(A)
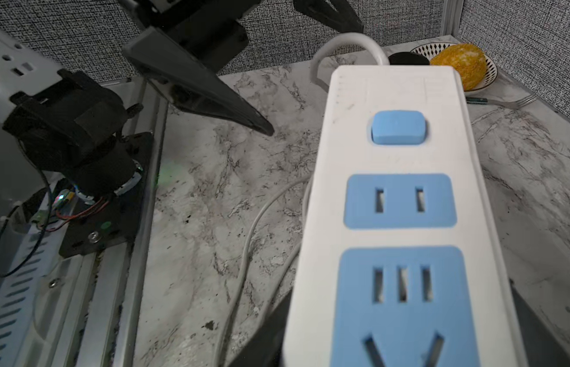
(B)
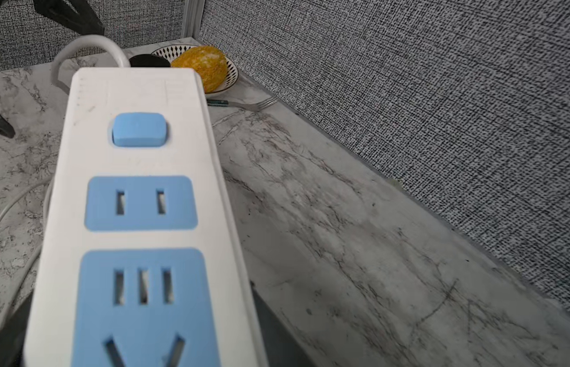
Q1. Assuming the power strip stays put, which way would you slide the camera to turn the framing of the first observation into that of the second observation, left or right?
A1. right

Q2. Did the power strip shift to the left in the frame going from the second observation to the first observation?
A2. no

